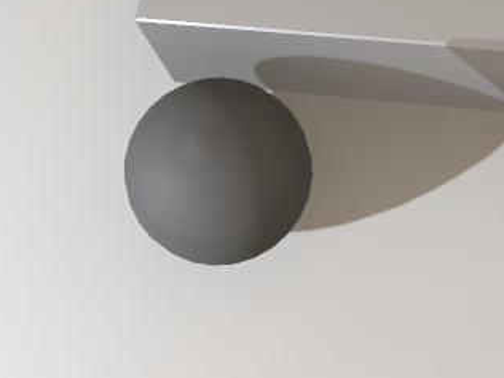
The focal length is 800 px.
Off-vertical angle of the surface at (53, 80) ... 90 deg
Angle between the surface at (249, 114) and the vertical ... 54 deg
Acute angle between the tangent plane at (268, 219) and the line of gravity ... 27 deg
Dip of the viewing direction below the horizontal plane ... 74 deg
